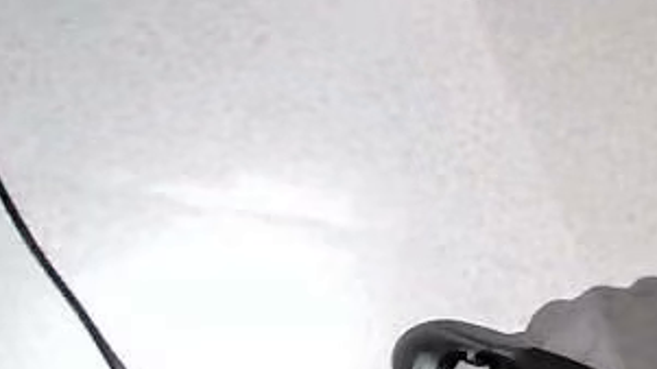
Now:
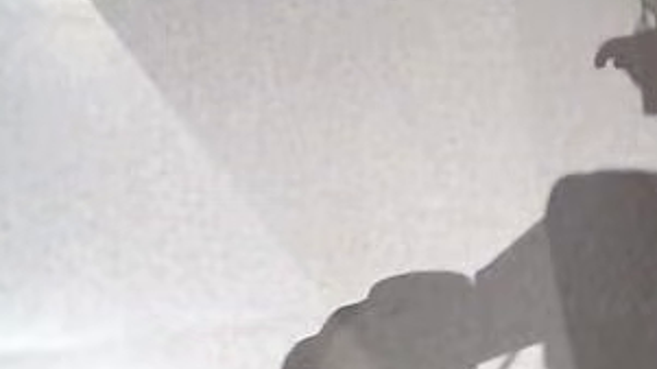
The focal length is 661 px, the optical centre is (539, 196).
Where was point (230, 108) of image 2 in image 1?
[538, 38]
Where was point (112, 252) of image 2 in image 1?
[404, 151]
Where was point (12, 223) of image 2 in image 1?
[329, 100]
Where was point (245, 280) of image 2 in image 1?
[512, 214]
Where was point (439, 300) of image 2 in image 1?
out of view
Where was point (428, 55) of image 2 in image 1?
out of view
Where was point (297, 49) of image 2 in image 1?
out of view
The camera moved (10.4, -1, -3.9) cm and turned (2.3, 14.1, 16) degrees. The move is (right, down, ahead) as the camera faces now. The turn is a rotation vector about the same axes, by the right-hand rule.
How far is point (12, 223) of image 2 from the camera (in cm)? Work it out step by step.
In image 1: (329, 100)
Lens distortion: too large to triangulate
Estimated depth ≈ 54.0 cm
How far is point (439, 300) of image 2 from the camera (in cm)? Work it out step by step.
In image 1: out of view, so can't triangulate
Estimated depth ≈ 60.5 cm
